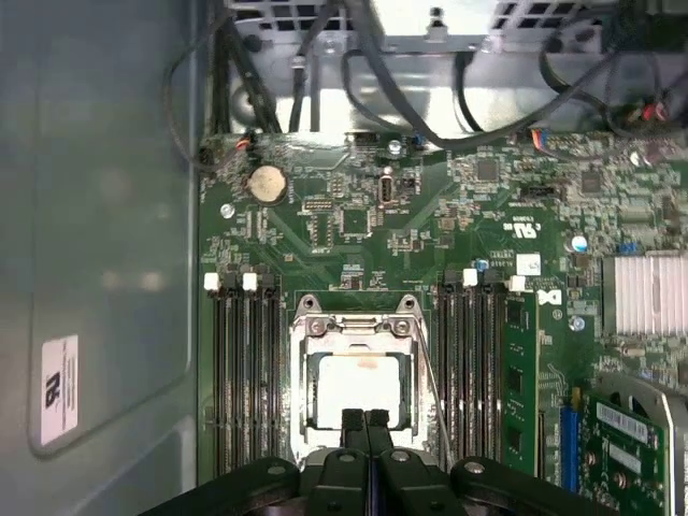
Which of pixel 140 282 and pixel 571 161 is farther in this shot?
pixel 571 161

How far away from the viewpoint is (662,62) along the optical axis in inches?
8.86

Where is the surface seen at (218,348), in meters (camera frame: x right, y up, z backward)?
(-0.068, -0.048, -0.236)

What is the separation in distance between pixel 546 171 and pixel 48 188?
0.762ft

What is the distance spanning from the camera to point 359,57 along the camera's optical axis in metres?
0.256

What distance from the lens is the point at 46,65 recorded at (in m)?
0.123

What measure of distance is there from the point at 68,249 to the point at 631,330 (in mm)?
260

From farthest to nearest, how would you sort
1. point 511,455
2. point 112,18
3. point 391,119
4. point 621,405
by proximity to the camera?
point 391,119
point 511,455
point 621,405
point 112,18

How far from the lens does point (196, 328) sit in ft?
0.784

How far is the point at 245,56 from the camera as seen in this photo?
0.249 m

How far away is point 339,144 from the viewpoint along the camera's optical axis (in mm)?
241

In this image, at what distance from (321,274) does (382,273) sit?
0.033 metres

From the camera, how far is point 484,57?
25.3cm

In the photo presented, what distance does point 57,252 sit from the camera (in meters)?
0.129

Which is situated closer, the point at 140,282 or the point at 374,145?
the point at 140,282

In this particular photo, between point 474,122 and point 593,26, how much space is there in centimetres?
8.9

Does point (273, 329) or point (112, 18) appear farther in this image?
point (273, 329)

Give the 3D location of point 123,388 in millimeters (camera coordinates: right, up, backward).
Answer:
(-86, -49, -166)

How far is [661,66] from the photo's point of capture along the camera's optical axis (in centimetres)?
22.6

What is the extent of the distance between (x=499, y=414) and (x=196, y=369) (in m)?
0.169

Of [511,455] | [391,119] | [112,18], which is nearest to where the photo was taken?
[112,18]

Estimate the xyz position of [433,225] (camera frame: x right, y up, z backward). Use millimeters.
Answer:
(51, 21, -238)

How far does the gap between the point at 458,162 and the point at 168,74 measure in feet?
0.515
